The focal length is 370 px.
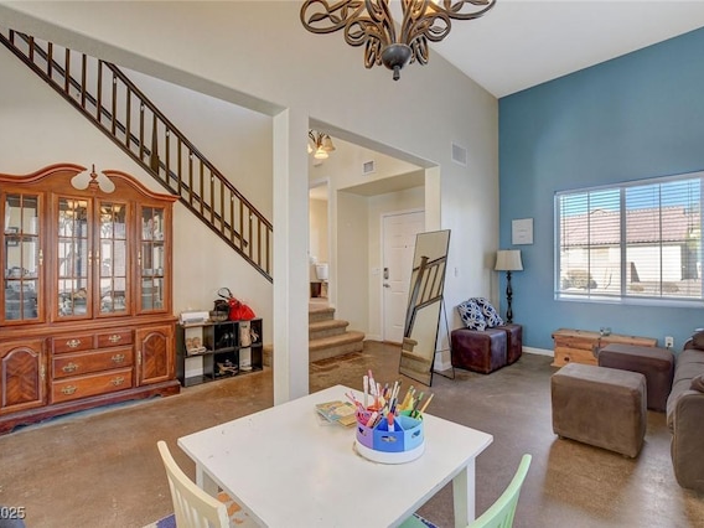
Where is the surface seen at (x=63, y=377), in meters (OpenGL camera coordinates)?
(-2.42, -0.95, -3.07)

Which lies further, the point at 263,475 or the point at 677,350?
the point at 677,350

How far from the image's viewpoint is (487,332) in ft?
14.8

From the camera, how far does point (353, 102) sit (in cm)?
334

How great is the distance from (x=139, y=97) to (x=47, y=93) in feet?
3.13

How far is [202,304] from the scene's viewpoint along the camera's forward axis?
4.38 meters

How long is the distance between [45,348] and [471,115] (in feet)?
18.0

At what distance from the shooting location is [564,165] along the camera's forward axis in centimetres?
503

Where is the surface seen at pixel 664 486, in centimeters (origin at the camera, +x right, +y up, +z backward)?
(184, -131, -215)

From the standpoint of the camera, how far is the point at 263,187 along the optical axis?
215 inches

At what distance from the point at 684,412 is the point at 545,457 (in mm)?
851

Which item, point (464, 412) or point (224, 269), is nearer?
point (464, 412)

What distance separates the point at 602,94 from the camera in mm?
4704

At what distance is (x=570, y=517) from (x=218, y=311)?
3.61 m

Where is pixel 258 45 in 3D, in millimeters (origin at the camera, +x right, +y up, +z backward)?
(-682, 1593, -2662)

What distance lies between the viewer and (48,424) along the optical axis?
9.71 feet

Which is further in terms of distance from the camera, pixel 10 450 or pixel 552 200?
pixel 552 200

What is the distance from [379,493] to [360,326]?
5.26 meters

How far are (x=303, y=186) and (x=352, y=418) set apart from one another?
1.83 meters

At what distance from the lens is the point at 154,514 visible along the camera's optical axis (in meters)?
1.91

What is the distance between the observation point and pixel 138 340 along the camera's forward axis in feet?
11.3

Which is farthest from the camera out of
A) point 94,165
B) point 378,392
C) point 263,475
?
point 94,165

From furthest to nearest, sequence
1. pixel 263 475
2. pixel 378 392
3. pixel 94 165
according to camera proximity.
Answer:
pixel 94 165
pixel 378 392
pixel 263 475
